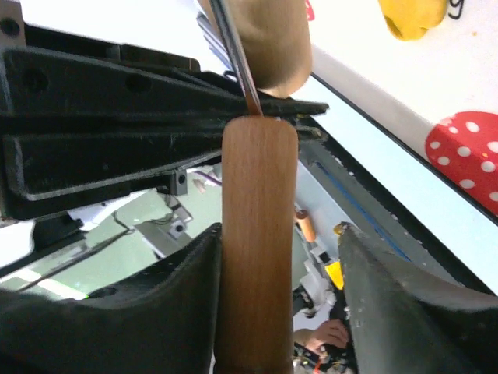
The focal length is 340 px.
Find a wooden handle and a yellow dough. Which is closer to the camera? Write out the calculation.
Wooden handle: at (259, 149), depth ≈ 11.6 cm
Yellow dough: at (410, 26), depth ≈ 17.9 cm
Compare the depths: 11.6 < 17.9
Answer: wooden handle
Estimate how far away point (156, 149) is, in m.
0.136
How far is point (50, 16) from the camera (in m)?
0.587
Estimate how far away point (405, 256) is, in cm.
39.4
